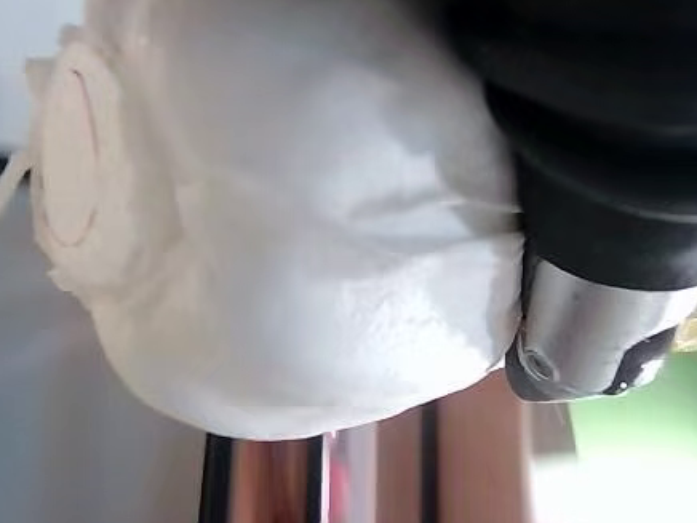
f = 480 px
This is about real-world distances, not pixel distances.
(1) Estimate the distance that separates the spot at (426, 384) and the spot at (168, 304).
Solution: 1.9 in.
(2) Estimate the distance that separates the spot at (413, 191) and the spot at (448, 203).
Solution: 0.3 in.
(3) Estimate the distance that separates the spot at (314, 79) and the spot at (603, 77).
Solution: 1.5 in.
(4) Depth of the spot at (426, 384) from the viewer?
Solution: 3.4 in.
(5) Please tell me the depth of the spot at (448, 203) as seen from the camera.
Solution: 3.1 in.
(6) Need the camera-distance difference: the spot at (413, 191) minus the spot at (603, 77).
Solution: 0.9 in.
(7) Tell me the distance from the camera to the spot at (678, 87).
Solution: 2.0 in.
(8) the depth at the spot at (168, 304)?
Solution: 3.3 in.
